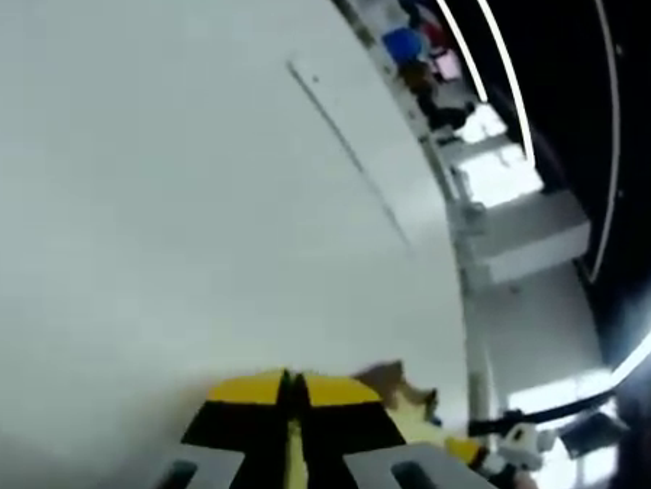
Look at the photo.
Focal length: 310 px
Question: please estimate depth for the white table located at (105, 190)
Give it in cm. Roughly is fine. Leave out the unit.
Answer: 8

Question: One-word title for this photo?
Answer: Workspace

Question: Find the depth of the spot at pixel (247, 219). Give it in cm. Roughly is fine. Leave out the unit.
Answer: 14

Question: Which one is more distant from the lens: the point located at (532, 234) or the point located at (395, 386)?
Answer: point located at (532, 234)

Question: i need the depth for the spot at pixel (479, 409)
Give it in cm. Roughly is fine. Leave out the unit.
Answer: 157

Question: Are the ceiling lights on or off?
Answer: The ceiling strip lights are on.

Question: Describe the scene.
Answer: A gripper with yellow-and-black fingers is over a broad white surface, with a brownish object beside its tips. Along the right, a tilted view of a room shows bright windows, blurry clutter and a dark ceiling with strip lights.

